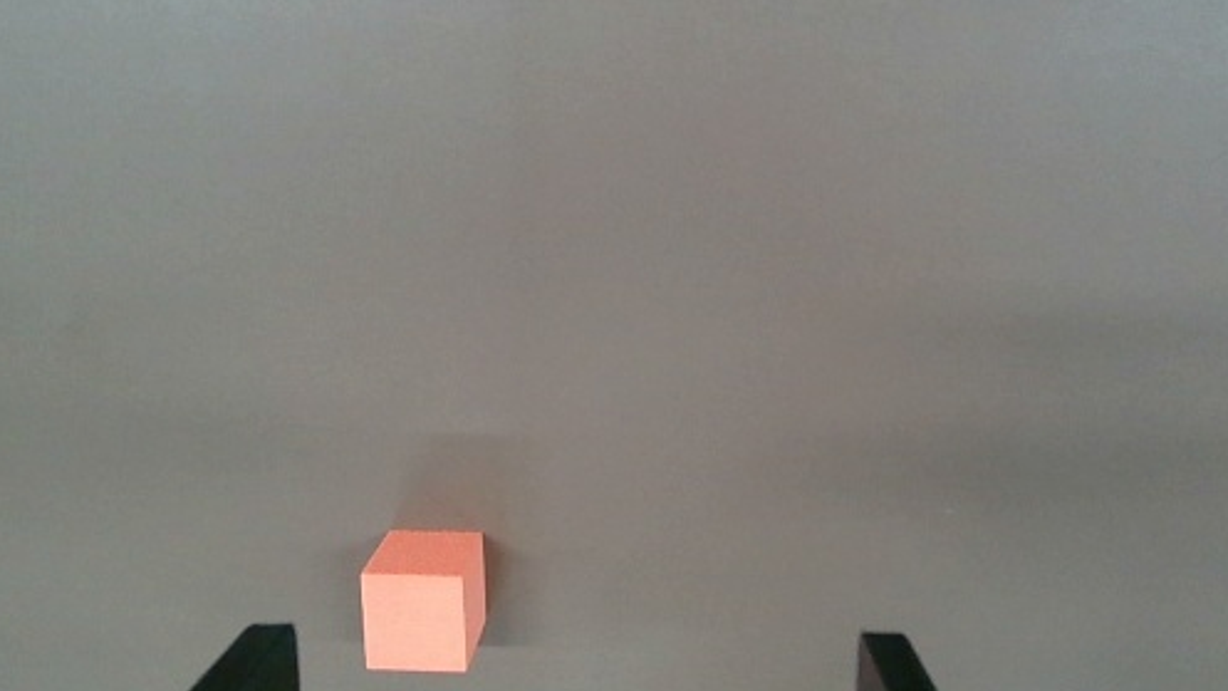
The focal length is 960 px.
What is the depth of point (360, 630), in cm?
62.3
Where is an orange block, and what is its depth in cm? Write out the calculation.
Pixel: (422, 580)
Endpoints: (423, 531), (423, 669)
Size in the image = 669 - 531 = 138 px
Actual size ≈ 8.2 cm
Depth = focal length · actual size / size in the image = 960 · 8.2 / 138 = 57.0 cm
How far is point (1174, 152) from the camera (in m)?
0.55
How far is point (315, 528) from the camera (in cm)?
60.8
